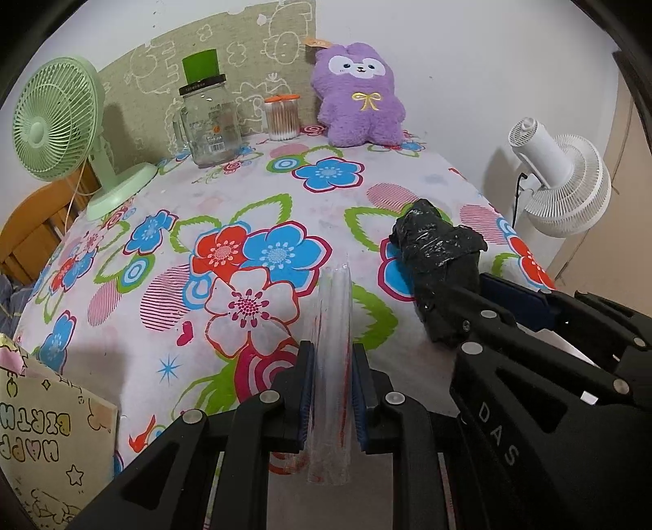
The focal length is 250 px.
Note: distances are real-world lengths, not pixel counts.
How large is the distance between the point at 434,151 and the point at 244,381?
39.5 cm

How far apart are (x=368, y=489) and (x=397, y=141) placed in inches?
15.96

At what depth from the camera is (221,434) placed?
6.2cm

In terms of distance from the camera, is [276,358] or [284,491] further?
[276,358]

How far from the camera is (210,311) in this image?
6.22 inches

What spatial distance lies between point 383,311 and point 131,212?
363mm

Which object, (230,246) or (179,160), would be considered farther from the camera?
(179,160)

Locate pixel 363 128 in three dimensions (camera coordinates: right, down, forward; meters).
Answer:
(0.050, -0.224, 0.308)

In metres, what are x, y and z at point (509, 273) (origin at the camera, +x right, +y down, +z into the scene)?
(0.148, -0.009, 0.167)

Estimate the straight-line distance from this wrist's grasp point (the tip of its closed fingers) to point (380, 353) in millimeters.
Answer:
30

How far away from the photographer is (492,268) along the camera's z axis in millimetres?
171

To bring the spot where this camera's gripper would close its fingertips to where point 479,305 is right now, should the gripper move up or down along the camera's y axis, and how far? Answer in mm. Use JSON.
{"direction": "up", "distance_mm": 26}

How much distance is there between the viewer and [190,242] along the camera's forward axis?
207 millimetres

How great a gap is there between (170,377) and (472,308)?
0.569ft

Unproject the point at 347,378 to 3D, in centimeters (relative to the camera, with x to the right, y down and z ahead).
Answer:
(0.8, 4.1, 10.3)

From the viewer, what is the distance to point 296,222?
214mm

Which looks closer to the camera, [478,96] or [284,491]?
[284,491]

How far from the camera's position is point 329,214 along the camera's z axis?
0.22 metres

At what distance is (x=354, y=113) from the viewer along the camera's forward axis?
0.30 m

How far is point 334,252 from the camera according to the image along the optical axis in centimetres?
18.7

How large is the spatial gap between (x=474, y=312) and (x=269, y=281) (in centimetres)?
13.1

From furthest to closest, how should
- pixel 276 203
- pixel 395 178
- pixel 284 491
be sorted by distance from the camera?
1. pixel 395 178
2. pixel 276 203
3. pixel 284 491

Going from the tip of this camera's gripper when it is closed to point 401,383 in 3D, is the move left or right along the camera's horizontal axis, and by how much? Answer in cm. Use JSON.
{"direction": "right", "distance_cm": 3.9}

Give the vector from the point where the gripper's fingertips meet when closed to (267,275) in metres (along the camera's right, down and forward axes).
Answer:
(-0.044, -0.042, 0.046)

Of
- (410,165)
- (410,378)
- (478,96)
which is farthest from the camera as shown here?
(478,96)

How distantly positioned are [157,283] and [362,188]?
0.22 metres

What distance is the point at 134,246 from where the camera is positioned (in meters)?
0.22
